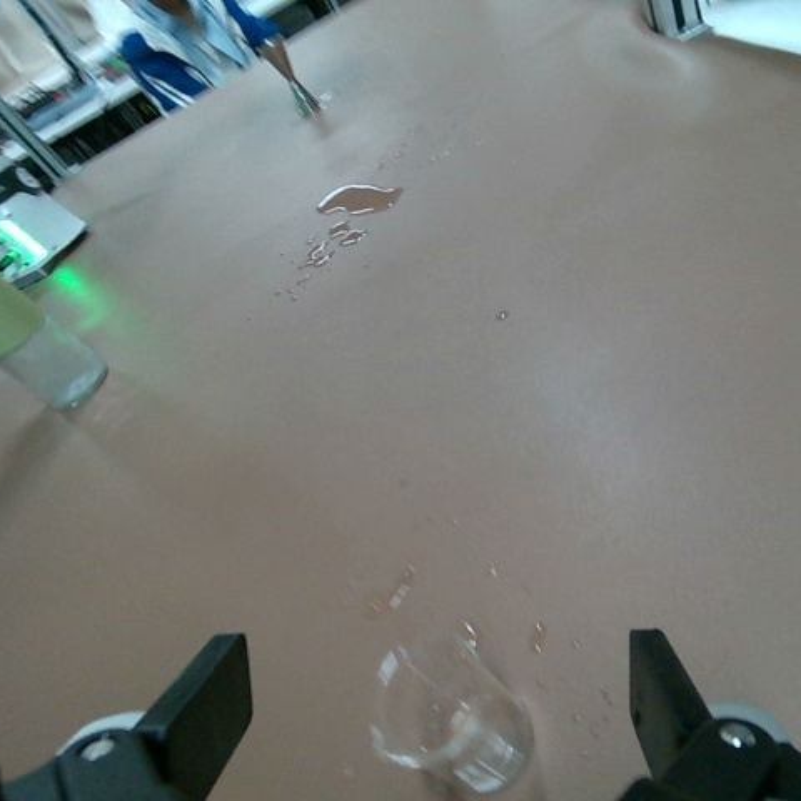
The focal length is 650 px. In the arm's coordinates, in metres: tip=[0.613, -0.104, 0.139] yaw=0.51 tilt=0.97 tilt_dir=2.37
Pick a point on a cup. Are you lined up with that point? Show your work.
Cup: at (449, 721)
Where the gripper would land if lowered straight down: (598, 785)
Gap right in the image ≈ -0.066 m
Gap up in the image ≈ 0.035 m
Image right, in the arm's axes = (cos(yaw), sin(yaw)) = (cos(0.51), sin(0.51)) = (0.873, 0.488)
Image up, in the arm's axes = (-sin(yaw), cos(yaw)) = (-0.488, 0.873)
Move = gap right · image right + gap up · image up = -0.066 · (0.873, 0.488) + 0.035 · (-0.488, 0.873) = (-0.075, -0.002) m
Goal = tip + move = (0.613, -0.104) + (-0.075, -0.002) = (0.538, -0.106) m
Length of the move = √((-0.075)² + (-0.002)²) = 0.075 m
Lined up (within 0.02 m)? 0.075 ≥ 0.02, so no
